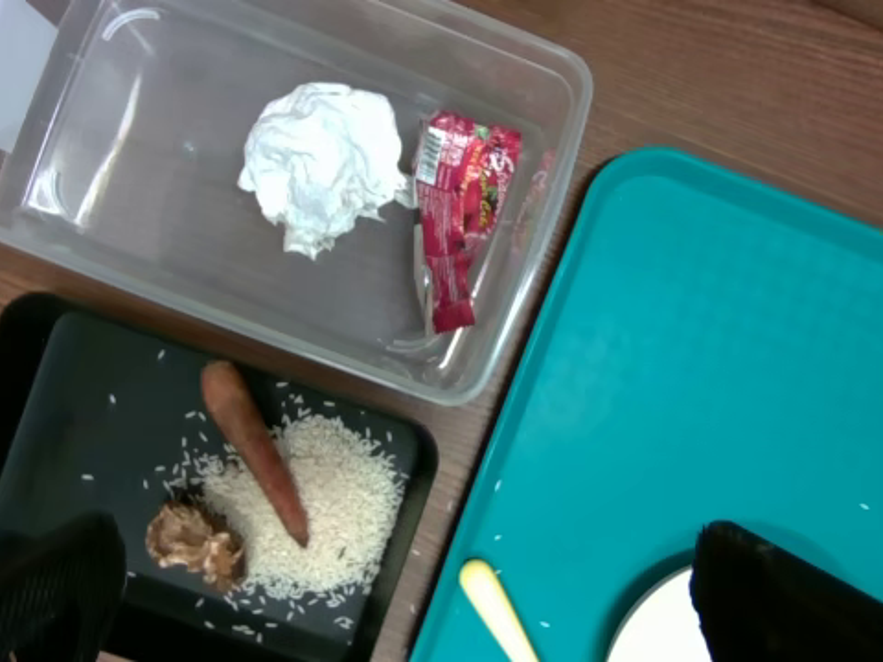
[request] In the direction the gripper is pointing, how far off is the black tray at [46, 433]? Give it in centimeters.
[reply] ~24.3 centimetres
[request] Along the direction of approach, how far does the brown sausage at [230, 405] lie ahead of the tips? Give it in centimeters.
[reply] ~23.2 centimetres
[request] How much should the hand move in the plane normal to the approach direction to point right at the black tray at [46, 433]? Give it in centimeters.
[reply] 23.4 centimetres to the left, 15.3 centimetres down
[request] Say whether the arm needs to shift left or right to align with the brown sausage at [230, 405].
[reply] Left
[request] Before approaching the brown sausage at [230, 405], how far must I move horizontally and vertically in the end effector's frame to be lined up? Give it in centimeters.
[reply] 10.8 centimetres to the left, 12.5 centimetres down
